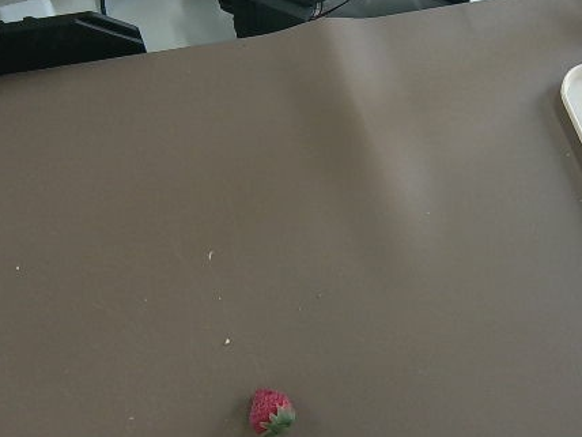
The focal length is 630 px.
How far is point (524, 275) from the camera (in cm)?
56.0
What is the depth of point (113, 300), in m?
0.500
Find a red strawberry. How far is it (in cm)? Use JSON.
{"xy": [272, 414], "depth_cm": 45.8}
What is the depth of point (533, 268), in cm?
56.4
